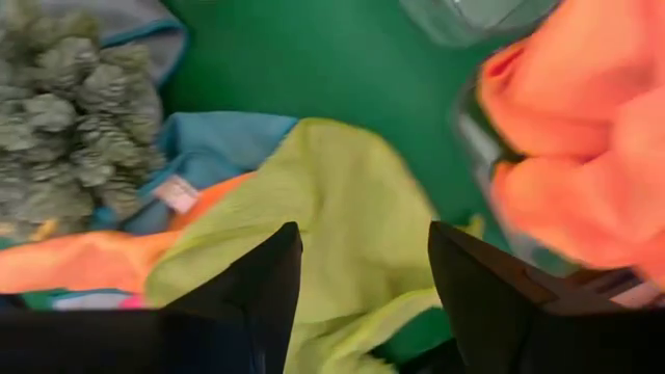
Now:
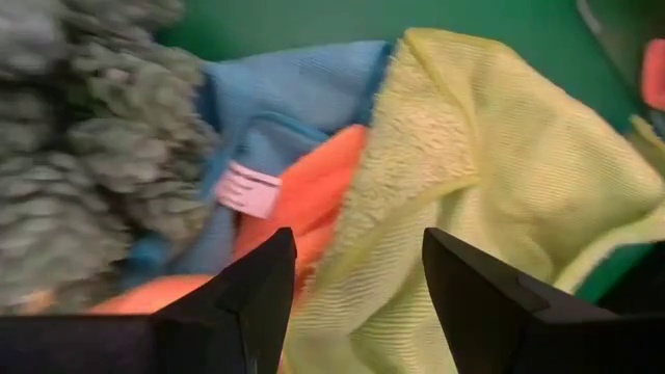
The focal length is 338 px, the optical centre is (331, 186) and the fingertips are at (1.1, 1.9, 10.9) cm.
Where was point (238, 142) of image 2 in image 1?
[179, 165]
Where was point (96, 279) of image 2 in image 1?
[75, 221]
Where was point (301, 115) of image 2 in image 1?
[227, 156]
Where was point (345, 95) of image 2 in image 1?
[260, 148]
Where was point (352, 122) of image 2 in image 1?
[254, 168]
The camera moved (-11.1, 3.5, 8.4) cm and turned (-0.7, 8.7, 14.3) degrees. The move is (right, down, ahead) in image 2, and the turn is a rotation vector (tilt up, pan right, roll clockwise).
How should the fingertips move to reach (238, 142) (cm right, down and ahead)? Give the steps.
Match in image 1: (179, 165)
Lens distortion: small
With the camera's turn undone = (179, 165) rotated by (0.7, -8.7, -14.3) degrees = (112, 207)
Shift in x = 112 − 238 = -126 px
Pixels from centre = 112 − 331 = -219 px
Depth = (focal length × move right − pixels from centre × move ahead) ÷ shift = (338 × (-11.1) − (-219) × 8.4) ÷ (-126) = (-3751.8 − (-1839.6)) ÷ (-126) = -1912.2 ÷ (-126) = 15.2 cm
Right of the camera = (x − centre x) × depth ÷ focal length = (238 − 331) × 15.2 ÷ 338 = -4.2 cm
Down from the camera = (y − centre y) × depth ÷ focal length = (142 − 186) × 15.2 ÷ 338 = -2.0 cm
Offset = (right, down, depth) − fingertips = (-4.2, -2.0, 15.2) − (1.1, 1.9, 10.9) = (-5.3, -3.9, 4.3) cm
Between the fingers? no
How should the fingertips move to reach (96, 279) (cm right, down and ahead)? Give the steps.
Match in image 1: (75, 221)
Lens distortion: small
With the camera's turn undone = (75, 221) rotated by (0.7, -8.7, -14.3) degrees = (4, 299)
Shift in x = 4 − 96 = -92 px
Pixels from centre = 4 − 331 = -327 px
Depth = (focal length × move right − pixels from centre × move ahead) ÷ shift = (338 × (-11.1) − (-327) × 8.4) ÷ (-92) = (-3751.8 − (-2746.8)) ÷ (-92) = -1005 ÷ (-92) = 10.9 cm
Right of the camera ≈ -7.7 cm
Down from the camera ≈ 3.1 cm
Offset = (right, down, depth) − fingertips = (-7.7, 3.1, 10.9) − (1.1, 1.9, 10.9) = (-8.8, 1.2, 0.0) cm
Between the fingers? no
